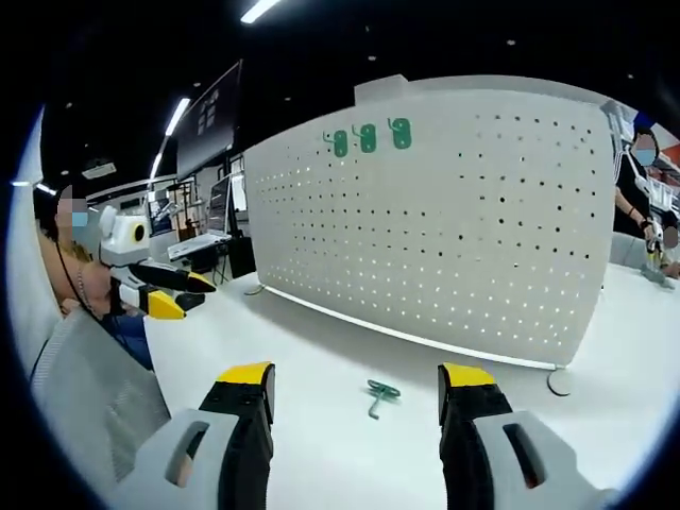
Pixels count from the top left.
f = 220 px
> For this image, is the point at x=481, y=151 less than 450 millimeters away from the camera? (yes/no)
yes
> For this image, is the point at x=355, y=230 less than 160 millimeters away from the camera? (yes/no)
no
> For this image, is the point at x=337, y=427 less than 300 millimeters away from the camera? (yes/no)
yes
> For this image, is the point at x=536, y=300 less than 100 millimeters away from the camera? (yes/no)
no
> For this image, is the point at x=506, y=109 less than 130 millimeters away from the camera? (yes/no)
no
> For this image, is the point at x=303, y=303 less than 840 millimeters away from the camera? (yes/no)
yes
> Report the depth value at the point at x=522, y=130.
171 millimeters
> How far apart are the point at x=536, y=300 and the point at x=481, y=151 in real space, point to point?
199 millimeters
